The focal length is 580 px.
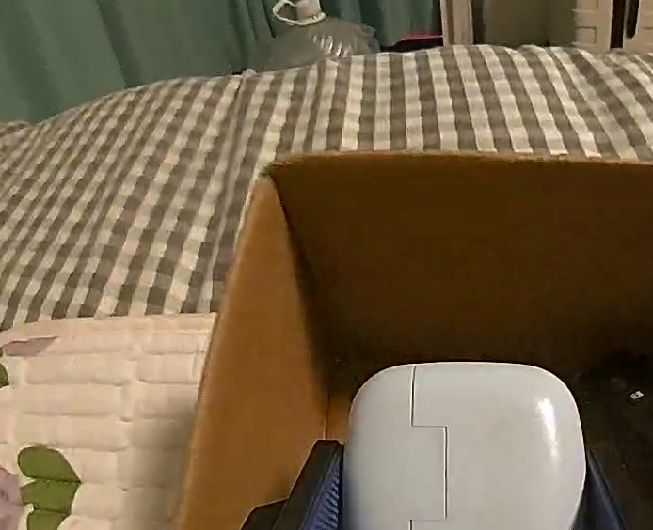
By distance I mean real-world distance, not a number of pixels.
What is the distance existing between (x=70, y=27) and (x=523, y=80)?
118.4 centimetres

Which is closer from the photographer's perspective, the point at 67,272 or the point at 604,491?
the point at 604,491

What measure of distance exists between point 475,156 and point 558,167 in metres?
0.02

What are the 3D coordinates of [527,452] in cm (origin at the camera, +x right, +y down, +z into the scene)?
(3.5, 3.4, 9.5)

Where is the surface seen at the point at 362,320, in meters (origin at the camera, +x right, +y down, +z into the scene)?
(0.013, 0.020, 0.203)

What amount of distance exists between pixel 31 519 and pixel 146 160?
23.2 cm

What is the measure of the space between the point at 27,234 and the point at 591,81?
36.7 centimetres

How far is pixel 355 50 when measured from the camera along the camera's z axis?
55.40 inches

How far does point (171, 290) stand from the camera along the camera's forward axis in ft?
0.91

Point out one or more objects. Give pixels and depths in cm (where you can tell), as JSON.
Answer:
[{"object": "water jug", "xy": [315, 33]}, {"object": "pale blue rounded case", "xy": [468, 484], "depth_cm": 9.4}, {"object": "flowered white quilt", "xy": [42, 446], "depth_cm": 22.9}, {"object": "grey checked bedspread", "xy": [14, 230], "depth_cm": 33.8}, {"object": "open cardboard box", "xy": [579, 230], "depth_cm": 15.1}]

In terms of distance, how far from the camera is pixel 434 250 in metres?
0.17

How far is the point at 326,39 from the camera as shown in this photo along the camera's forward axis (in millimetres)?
1396

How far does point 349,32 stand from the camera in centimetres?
142.2

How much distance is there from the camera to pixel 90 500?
214 mm

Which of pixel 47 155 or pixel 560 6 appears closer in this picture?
pixel 47 155

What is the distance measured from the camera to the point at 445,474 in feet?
0.32

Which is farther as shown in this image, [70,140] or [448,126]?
[70,140]

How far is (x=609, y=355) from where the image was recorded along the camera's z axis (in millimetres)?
200
